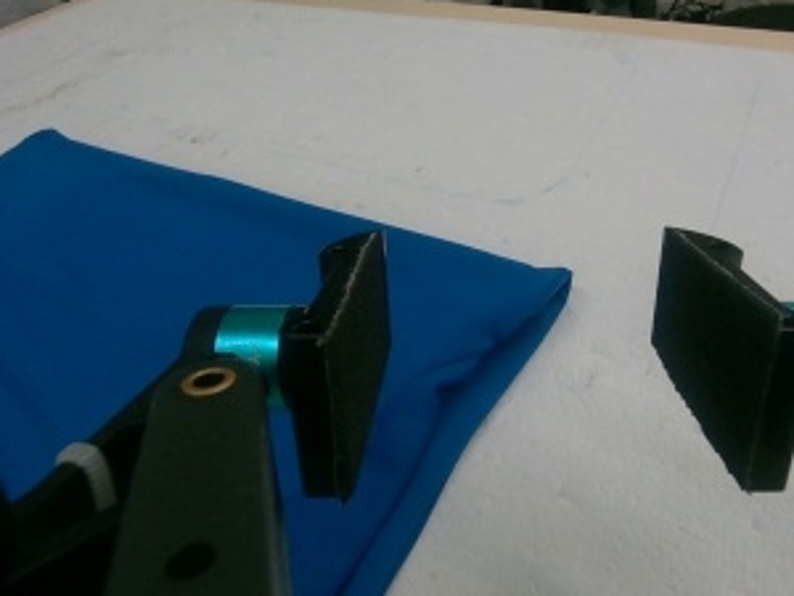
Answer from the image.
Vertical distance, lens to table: 16.8 cm
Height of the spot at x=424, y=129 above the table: 0.0 cm
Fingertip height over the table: 8.5 cm
